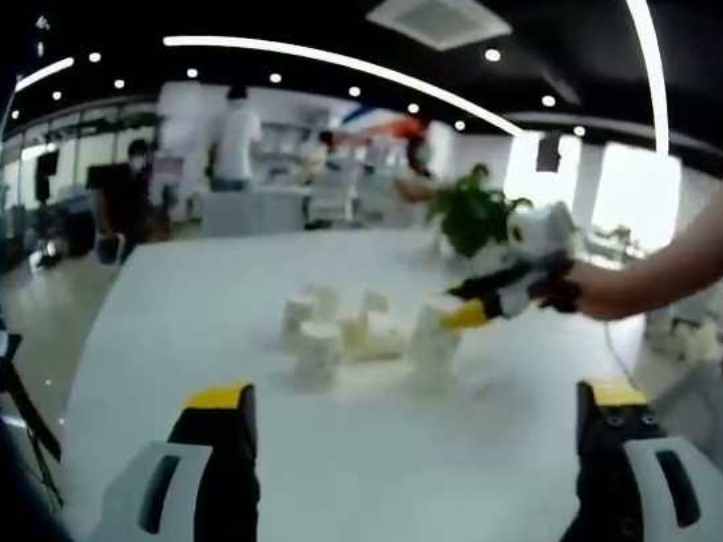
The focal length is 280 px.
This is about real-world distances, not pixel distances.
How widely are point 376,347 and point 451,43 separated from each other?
2859 millimetres

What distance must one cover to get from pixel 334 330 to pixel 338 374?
3.19 inches

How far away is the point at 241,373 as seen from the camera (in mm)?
362

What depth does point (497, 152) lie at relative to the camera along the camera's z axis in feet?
17.18

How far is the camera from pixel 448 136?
5.95 metres

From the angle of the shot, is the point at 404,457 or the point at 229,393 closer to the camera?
the point at 229,393

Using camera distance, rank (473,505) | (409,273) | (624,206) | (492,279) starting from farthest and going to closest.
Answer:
(624,206) → (409,273) → (492,279) → (473,505)

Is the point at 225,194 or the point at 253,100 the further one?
the point at 253,100

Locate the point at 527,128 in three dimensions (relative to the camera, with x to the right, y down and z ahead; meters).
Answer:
(3.272, -2.947, 4.556)

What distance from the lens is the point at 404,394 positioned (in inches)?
13.89

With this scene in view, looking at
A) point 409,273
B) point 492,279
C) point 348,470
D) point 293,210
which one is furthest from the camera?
point 293,210

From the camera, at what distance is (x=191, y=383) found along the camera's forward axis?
31.9cm

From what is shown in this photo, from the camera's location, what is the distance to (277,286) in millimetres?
652

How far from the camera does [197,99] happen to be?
3.48 meters

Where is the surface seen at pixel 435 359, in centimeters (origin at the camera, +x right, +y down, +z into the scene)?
(8.7, 10.9, 32.7)

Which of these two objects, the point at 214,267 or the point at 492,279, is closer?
the point at 492,279

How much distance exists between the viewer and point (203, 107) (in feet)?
11.80

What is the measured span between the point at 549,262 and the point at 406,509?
31.0cm

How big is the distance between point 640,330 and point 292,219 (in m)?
1.35

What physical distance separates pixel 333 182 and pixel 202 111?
296.8 cm

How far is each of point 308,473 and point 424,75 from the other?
4.98 m

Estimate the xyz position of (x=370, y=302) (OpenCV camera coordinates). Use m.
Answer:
(0.015, 0.052, 0.469)

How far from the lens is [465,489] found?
209 millimetres
